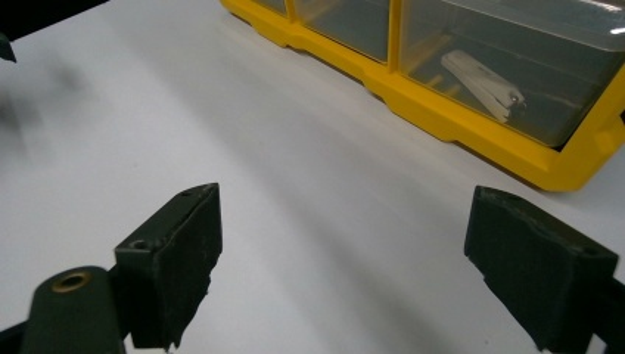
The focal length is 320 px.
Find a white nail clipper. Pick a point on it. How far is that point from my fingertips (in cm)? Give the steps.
Where the fingertips would meet: pixel (337, 201), depth ≈ 11.2 cm
White nail clipper: pixel (497, 93), depth ≈ 18.1 cm
Ahead = object depth - fingertip depth = 18.1 - 11.2 = 6.9 cm
Right of the fingertips ≈ 9.7 cm
Down from the fingertips ≈ -5.6 cm
Straight-line distance = √(ahead² + right² + down²) = √(6.9² + 9.7² + (-5.6)²) = 13.2 cm
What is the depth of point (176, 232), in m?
0.071
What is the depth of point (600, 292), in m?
0.064
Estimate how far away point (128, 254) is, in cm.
6.3
